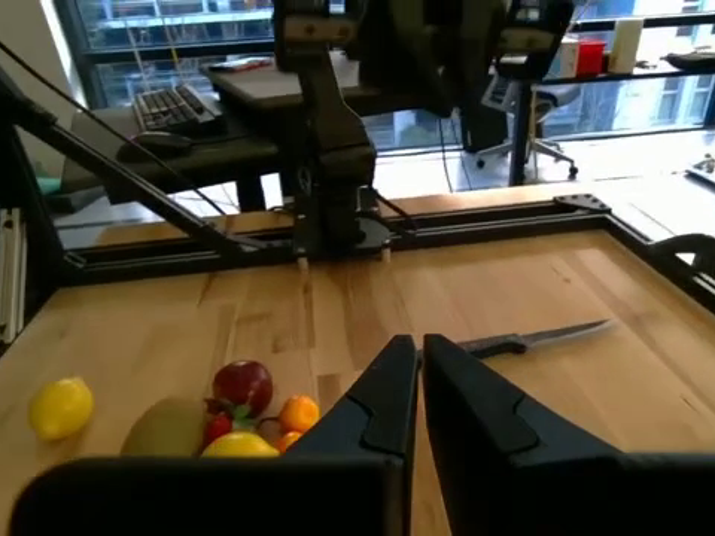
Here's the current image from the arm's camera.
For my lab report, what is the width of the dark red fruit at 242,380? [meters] 0.044 meters
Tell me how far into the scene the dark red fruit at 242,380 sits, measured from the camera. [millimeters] 377 millimeters
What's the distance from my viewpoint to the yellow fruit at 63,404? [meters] 0.373 meters
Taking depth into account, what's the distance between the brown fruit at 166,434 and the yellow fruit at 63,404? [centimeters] 10.7 centimeters
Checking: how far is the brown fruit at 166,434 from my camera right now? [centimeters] 33.3 centimeters
